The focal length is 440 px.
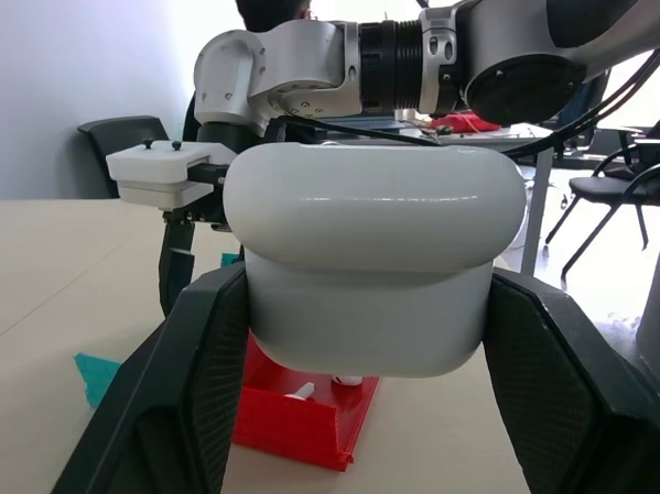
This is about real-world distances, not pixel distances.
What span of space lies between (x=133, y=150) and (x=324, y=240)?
8.18 inches

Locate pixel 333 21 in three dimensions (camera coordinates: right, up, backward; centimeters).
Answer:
(0.2, 14.0, -26.7)

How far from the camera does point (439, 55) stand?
0.261 metres

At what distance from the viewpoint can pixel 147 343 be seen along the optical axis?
68mm

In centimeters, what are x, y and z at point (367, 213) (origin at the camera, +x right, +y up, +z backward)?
(0.6, 0.6, -7.4)

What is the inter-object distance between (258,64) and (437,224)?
0.770ft

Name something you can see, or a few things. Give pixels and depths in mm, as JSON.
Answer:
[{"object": "case", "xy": [375, 271], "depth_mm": 83}]

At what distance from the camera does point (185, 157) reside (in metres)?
0.226

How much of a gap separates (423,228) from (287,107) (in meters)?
0.233

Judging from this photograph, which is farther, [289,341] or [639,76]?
[639,76]

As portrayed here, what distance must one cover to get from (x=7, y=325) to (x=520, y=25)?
0.431m

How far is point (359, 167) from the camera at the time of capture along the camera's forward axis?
0.077 metres

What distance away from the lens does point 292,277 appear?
85 millimetres

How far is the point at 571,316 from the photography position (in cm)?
7.0

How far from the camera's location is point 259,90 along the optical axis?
0.269 meters

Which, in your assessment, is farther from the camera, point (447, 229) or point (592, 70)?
point (592, 70)

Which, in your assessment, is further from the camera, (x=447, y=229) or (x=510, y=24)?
(x=510, y=24)

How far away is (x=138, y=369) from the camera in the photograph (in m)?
0.064
